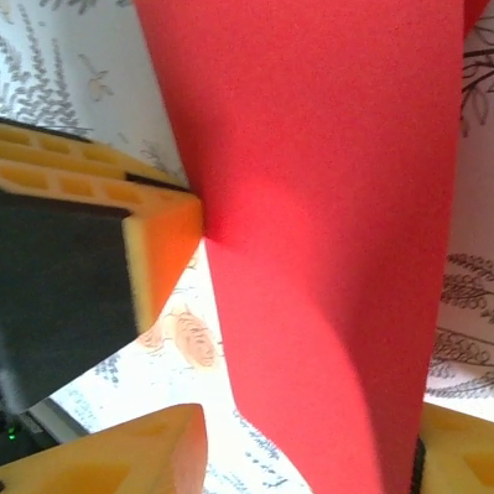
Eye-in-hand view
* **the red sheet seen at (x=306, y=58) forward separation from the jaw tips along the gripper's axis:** 39 mm
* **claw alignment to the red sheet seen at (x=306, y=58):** right: 2 mm; up: 63 mm
